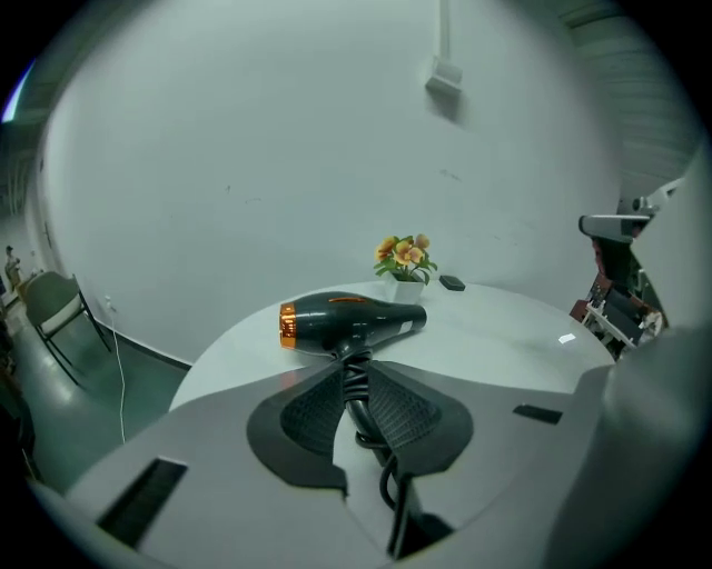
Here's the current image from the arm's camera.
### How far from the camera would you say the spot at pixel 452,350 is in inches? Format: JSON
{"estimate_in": 10.9}

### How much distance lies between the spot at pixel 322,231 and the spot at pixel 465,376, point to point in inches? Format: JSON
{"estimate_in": 17.8}

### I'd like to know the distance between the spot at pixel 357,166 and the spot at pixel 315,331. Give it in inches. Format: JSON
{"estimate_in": 15.5}

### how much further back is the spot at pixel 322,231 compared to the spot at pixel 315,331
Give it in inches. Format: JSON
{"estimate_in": 10.6}

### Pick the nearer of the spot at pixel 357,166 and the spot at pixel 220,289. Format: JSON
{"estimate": "spot at pixel 357,166"}

